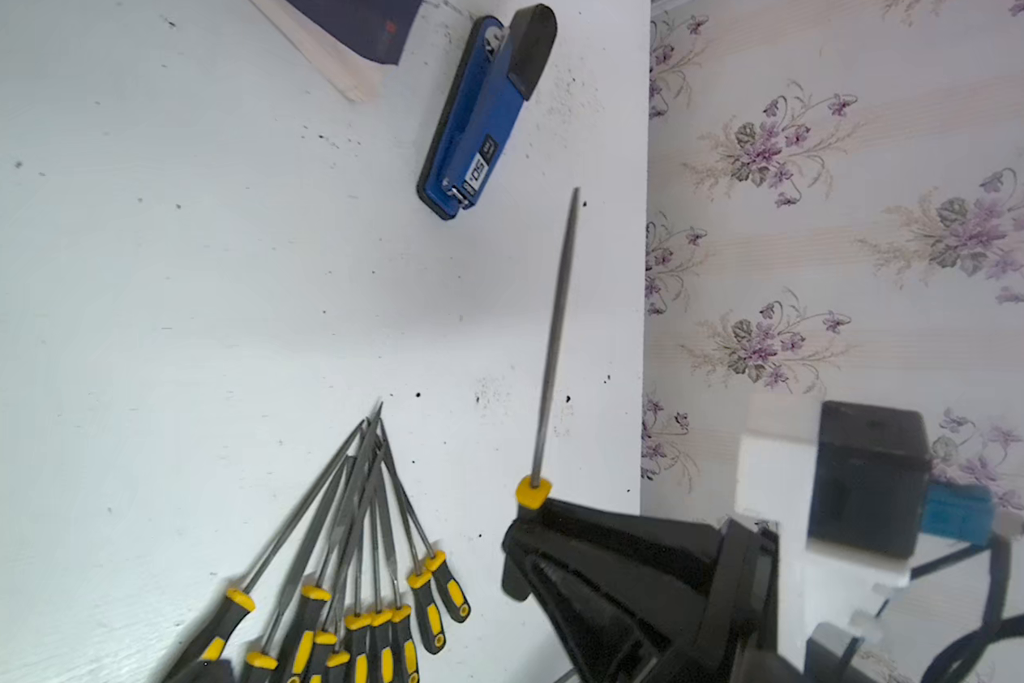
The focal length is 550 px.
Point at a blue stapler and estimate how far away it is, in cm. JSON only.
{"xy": [504, 50], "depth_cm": 39.3}
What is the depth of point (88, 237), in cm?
25.2
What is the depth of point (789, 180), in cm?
61.4
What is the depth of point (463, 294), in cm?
42.8
